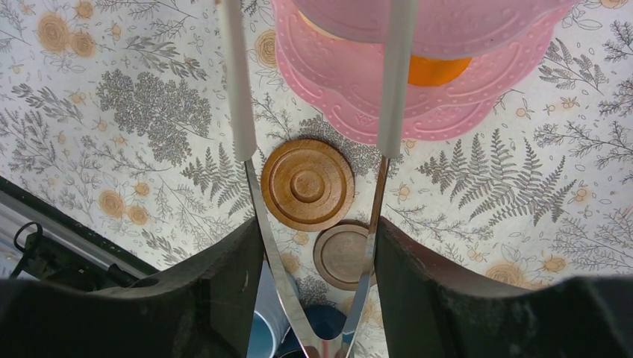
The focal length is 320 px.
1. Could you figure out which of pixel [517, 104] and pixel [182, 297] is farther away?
Pixel [517, 104].
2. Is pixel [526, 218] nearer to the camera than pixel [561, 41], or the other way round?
Pixel [561, 41].
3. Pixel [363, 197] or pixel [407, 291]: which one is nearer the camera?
Pixel [407, 291].
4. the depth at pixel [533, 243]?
35.0cm.
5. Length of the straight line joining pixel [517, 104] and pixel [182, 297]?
35.5cm.
